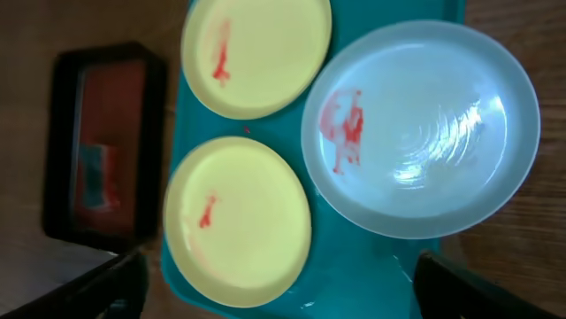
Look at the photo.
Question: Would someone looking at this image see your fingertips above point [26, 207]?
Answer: no

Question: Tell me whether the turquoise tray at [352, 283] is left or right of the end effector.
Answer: right

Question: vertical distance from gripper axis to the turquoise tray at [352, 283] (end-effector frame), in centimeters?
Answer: down: 15.7 cm

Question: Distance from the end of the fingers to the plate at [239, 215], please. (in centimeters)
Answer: 24.1 cm

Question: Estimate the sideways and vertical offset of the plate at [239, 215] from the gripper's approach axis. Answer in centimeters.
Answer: left: 4.9 cm / down: 12.5 cm

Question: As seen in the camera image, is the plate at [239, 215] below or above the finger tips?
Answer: above

